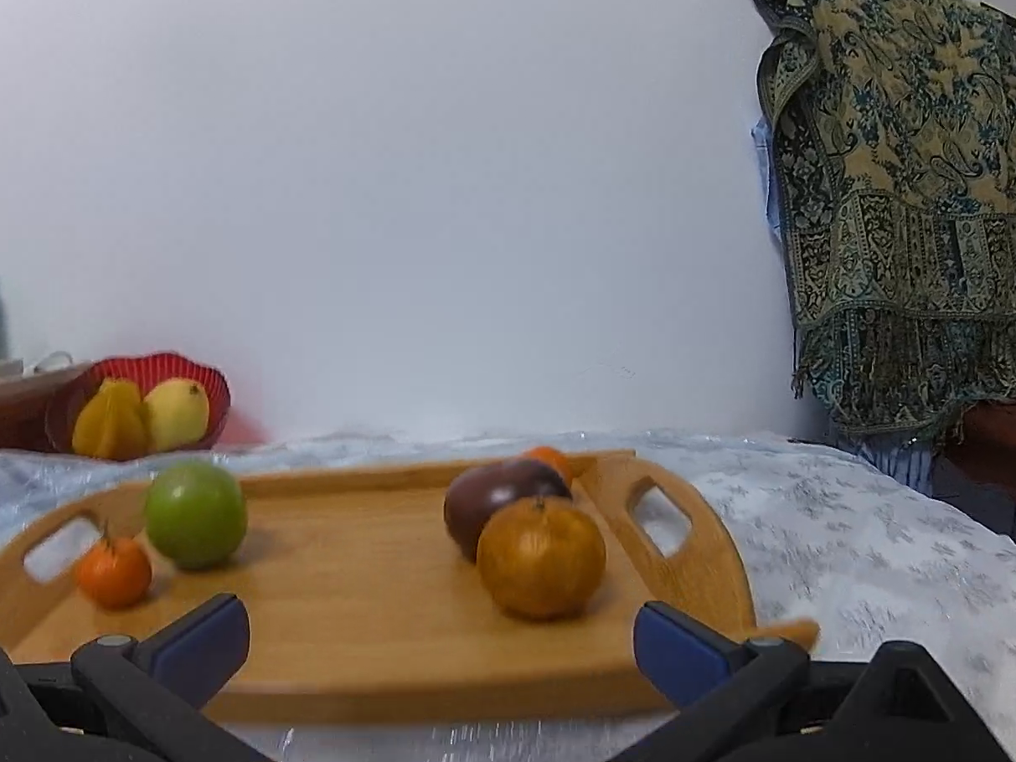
Input: From the camera's view, is it untrue that the golden-brown round fruit at (541, 550) is not to the left of the round green apple?
Output: no
Input: Mirror the photo across its vertical centre line. From the round green apple, which way is the golden-brown round fruit at (541, 550) now, left or right?
Output: left
Input: If the image were rotated by two quarter turns, would the patterned cloth at (936, 274) sit on the left or right?
Output: left
Input: Dragging the red bowl at (71, 395) to the left in the image: toward the centre or away from the centre?
Output: away from the centre
